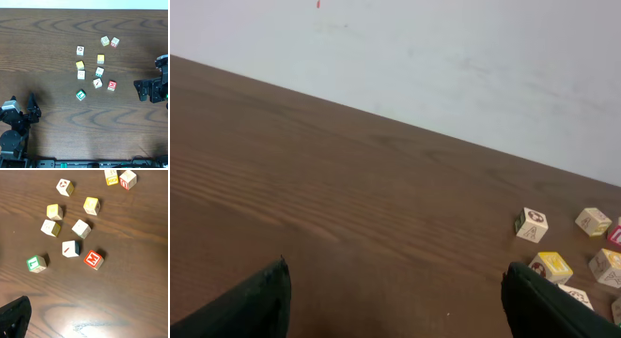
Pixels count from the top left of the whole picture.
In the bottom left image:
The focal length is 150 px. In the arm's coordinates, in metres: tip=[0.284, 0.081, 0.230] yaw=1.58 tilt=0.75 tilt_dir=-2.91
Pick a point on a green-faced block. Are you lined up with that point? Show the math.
Green-faced block: at (37, 263)
Spot straight below the gripper: (125, 303)
Gap right in the image ≈ -0.199 m
Gap up in the image ≈ 0.085 m
Image right, in the arm's axes = (cos(yaw), sin(yaw)) = (cos(1.58), sin(1.58)) = (-0.009, 1.000)
Image up, in the arm's axes = (-sin(yaw), cos(yaw)) = (-1.000, -0.009)
Move = gap right · image right + gap up · image up = -0.199 · (-0.009, 1.000) + 0.085 · (-1.000, -0.009) = (-0.083, -0.200) m
New position = tip + move = (0.284, 0.081) + (-0.083, -0.200) = (0.201, -0.119) m
Distance to move = √((-0.083)² + (-0.200)²) = 0.217 m
Lined up (within 0.02 m)? 0.217 ≥ 0.02, so no
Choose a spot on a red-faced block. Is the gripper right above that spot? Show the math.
Red-faced block: at (94, 259)
Spot straight below the gripper: (125, 303)
Gap right in the image ≈ -0.063 m
Gap up in the image ≈ 0.089 m
Image right, in the arm's axes = (cos(yaw), sin(yaw)) = (cos(1.58), sin(1.58)) = (-0.009, 1.000)
Image up, in the arm's axes = (-sin(yaw), cos(yaw)) = (-1.000, -0.009)
Move = gap right · image right + gap up · image up = -0.063 · (-0.009, 1.000) + 0.089 · (-1.000, -0.009) = (-0.088, -0.064) m
New position = tip + move = (0.284, 0.081) + (-0.088, -0.064) = (0.196, 0.017) m
Distance to move = √((-0.088)² + (-0.064)²) = 0.109 m
Lined up (within 0.02 m)? 0.109 ≥ 0.02, so no
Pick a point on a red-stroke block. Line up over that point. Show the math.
Red-stroke block: at (71, 248)
Spot straight below the gripper: (125, 303)
Gap right in the image ≈ -0.116 m
Gap up in the image ≈ 0.118 m
Image right, in the arm's axes = (cos(yaw), sin(yaw)) = (cos(1.58), sin(1.58)) = (-0.009, 1.000)
Image up, in the arm's axes = (-sin(yaw), cos(yaw)) = (-1.000, -0.009)
Move = gap right · image right + gap up · image up = -0.116 · (-0.009, 1.000) + 0.118 · (-1.000, -0.009) = (-0.117, -0.117) m
New position = tip + move = (0.284, 0.081) + (-0.117, -0.117) = (0.167, -0.036) m
Distance to move = √((-0.117)² + (-0.117)²) = 0.165 m
Lined up before moving (within 0.02 m)? 0.165 ≥ 0.02, so no
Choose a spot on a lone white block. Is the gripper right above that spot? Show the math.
Lone white block: at (65, 187)
Spot straight below the gripper: (125, 303)
Gap right in the image ≈ -0.141 m
Gap up in the image ≈ 0.281 m
Image right, in the arm's axes = (cos(yaw), sin(yaw)) = (cos(1.58), sin(1.58)) = (-0.009, 1.000)
Image up, in the arm's axes = (-sin(yaw), cos(yaw)) = (-1.000, -0.009)
Move = gap right · image right + gap up · image up = -0.141 · (-0.009, 1.000) + 0.281 · (-1.000, -0.009) = (-0.280, -0.144) m
New position = tip + move = (0.284, 0.081) + (-0.280, -0.144) = (0.004, -0.063) m
Distance to move = √((-0.280)² + (-0.144)²) = 0.315 m
Lined up (within 0.02 m)? 0.315 ≥ 0.02, so no
